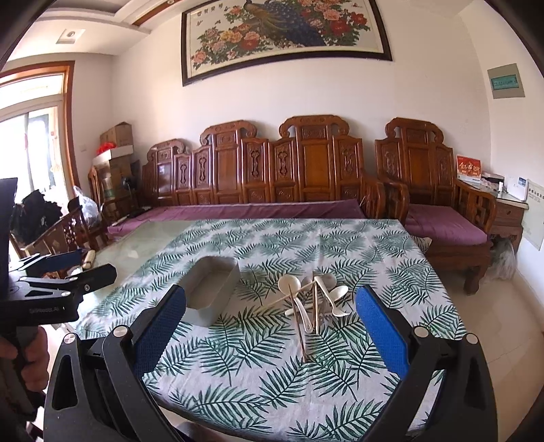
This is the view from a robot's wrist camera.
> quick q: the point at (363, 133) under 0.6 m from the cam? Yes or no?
no
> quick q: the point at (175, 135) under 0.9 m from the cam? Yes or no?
no
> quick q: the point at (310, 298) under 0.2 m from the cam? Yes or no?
no
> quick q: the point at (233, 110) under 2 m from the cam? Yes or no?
yes
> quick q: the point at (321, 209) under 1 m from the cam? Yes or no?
no
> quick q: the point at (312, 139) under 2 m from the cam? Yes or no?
yes
